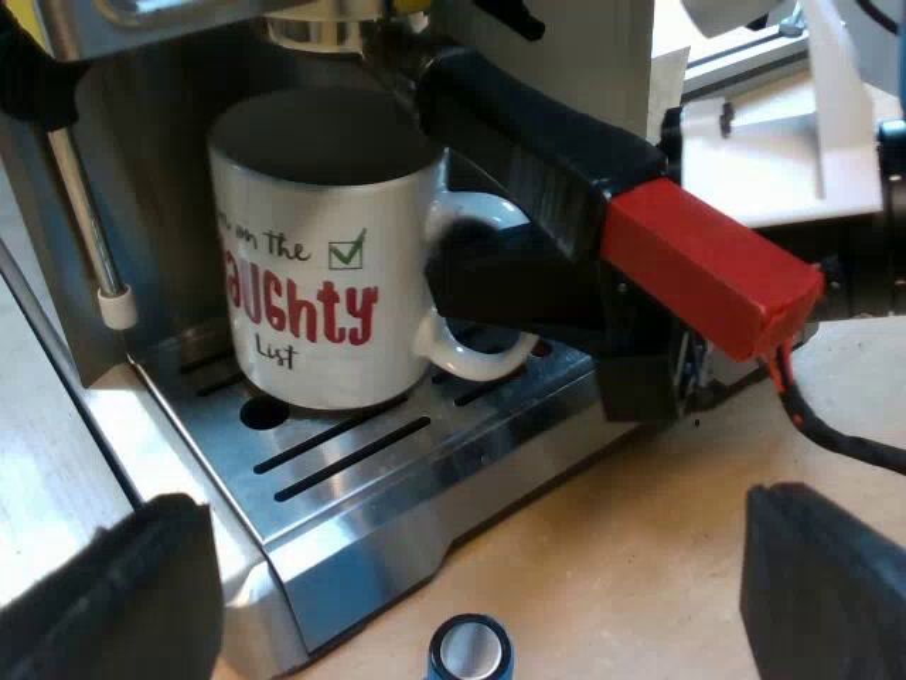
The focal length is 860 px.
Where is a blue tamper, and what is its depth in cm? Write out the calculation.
Pixel: (465, 649)
Endpoints: (429, 646), (513, 646)
Span in the image = 513 - 429 = 84 px
Physical span ≈ 2.4 cm
Distance = focal length · physical span / span in the image = 860 · 2.4 / 84 = 24.6 cm
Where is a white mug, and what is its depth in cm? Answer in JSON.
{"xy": [320, 271], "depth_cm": 28.0}
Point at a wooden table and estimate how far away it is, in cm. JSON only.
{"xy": [637, 539], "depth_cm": 36.0}
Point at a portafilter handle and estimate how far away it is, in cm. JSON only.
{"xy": [538, 142], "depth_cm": 20.7}
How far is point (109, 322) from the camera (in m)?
0.326
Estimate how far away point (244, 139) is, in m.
0.296
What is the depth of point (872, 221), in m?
0.237
